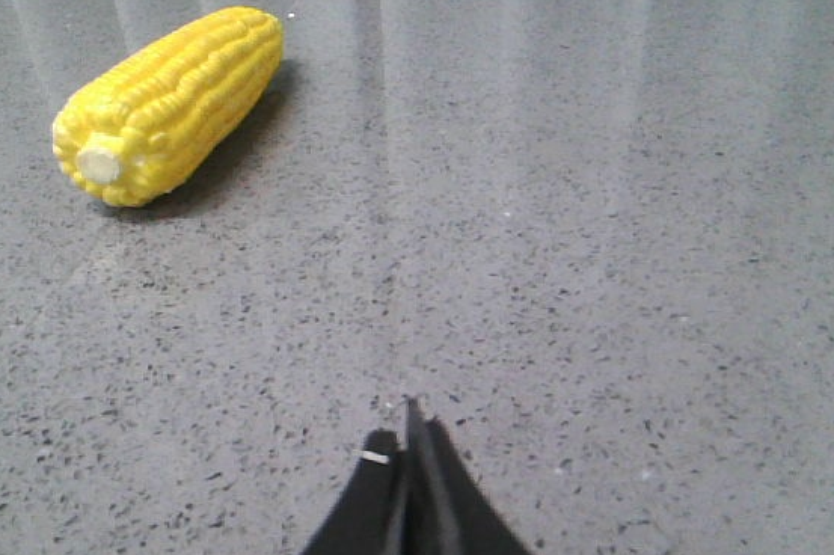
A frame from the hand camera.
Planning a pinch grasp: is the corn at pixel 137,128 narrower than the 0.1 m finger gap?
yes

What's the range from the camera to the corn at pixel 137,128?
262 mm

